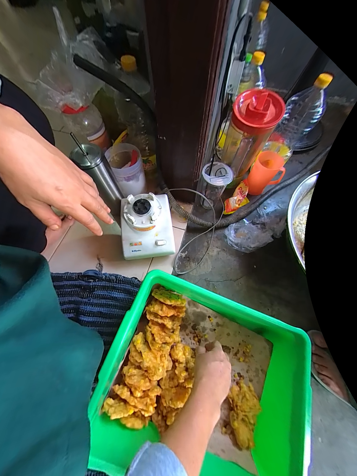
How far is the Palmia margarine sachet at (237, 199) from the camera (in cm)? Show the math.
Edge pixels: (247, 185), (223, 214)
Physical size ≈ 13.6 cm
Apparent size = √((247 - 223)² + (214 - 185)²) = 38 px
Focal length ≈ 150 px
Distance = focal length · physical size / apparent size = 150 · 13.6 / 38 = 53.7 cm
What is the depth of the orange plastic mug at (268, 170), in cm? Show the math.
Edge pixels: (276, 152), (252, 195)
Physical size ≈ 17.8 cm
Apparent size = √((276 - 252)² + (195 - 152)²) = 49 px
Distance = focal length · physical size / apparent size = 150 · 17.8 / 49 = 54.5 cm
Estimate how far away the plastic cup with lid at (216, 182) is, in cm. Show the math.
Edge pixels: (227, 165), (201, 204)
Physical size ≈ 16.1 cm
Apparent size = √((227 - 201)² + (204 - 165)²) = 47 px
Distance = focal length · physical size / apparent size = 150 · 16.1 / 47 = 51.4 cm
